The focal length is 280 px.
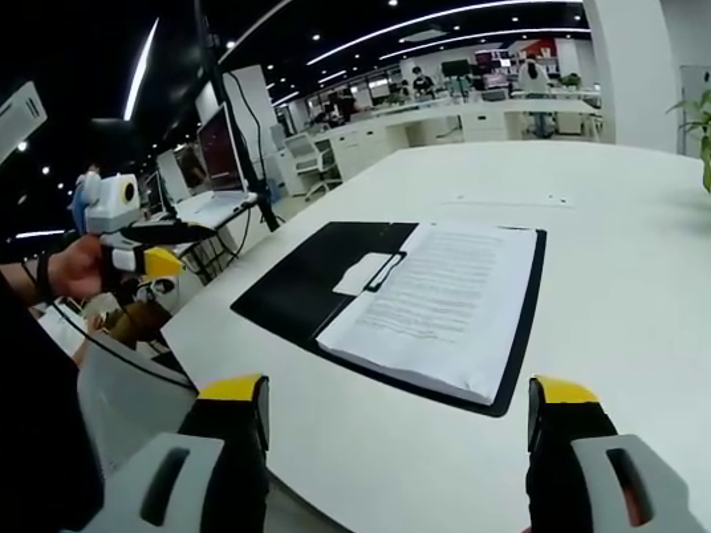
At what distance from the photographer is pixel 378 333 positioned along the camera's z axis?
12.43 inches

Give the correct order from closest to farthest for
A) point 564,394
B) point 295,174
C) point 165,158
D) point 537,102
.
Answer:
point 564,394 < point 537,102 < point 295,174 < point 165,158

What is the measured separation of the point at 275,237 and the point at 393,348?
538 millimetres

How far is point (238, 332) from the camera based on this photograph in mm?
431

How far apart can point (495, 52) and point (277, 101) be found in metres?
4.461

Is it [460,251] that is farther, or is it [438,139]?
[438,139]

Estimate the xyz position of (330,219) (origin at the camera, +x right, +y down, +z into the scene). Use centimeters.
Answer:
(-6.4, -11.9, 70.7)

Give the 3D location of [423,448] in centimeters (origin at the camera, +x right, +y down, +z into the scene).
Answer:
(5.3, 15.6, 19.8)

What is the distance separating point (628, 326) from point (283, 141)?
383.6 centimetres

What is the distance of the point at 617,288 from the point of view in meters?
0.232

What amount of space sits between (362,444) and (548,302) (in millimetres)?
256

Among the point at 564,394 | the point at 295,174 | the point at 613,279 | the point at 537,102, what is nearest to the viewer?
the point at 564,394

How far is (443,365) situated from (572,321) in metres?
0.155

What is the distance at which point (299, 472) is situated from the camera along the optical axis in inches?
8.25

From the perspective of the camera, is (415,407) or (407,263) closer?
(415,407)

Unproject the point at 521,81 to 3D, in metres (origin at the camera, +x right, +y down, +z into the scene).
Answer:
(2.478, -2.907, 3.077)

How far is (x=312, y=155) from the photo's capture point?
3.248 metres

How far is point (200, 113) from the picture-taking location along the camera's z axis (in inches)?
160.82

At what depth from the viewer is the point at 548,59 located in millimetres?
4101

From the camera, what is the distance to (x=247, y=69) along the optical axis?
3913 millimetres

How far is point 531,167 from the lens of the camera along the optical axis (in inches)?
24.25

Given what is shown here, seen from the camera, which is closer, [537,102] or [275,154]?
[537,102]

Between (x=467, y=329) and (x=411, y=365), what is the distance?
72mm
